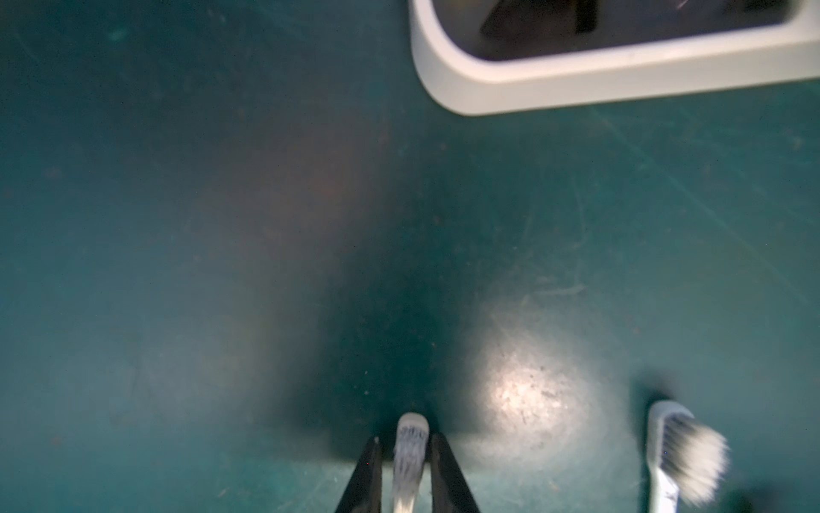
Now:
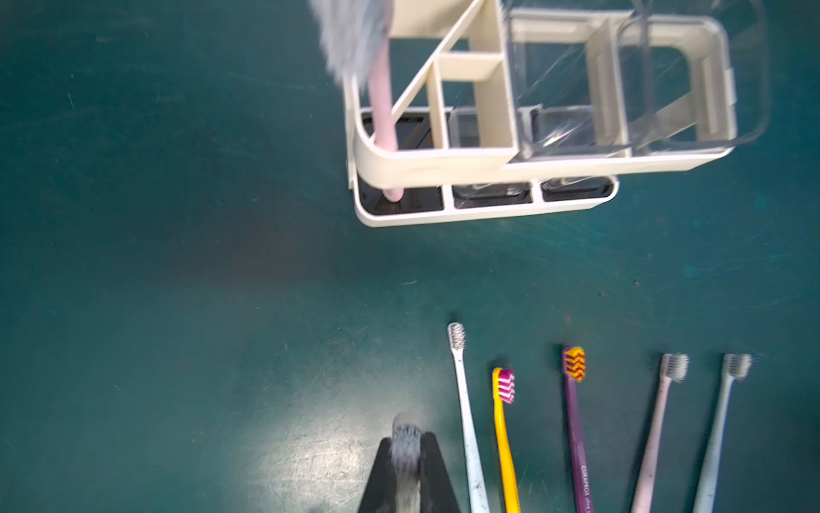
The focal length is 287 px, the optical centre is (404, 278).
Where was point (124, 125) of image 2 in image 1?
out of view
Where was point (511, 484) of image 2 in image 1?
out of view
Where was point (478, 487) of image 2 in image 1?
out of view
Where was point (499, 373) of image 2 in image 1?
out of view
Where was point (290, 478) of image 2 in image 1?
out of view
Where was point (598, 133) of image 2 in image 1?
out of view
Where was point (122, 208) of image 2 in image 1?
out of view
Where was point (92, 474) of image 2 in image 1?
out of view
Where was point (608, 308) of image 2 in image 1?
out of view
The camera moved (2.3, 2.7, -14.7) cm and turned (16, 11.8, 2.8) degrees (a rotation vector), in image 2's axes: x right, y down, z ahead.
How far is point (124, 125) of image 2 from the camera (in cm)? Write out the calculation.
Same point in image 1: out of view, so can't triangulate
Depth by eye ≈ 20.3 cm
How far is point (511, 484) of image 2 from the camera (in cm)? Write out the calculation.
Same point in image 1: out of view, so can't triangulate
Depth by eye ≈ 23.3 cm
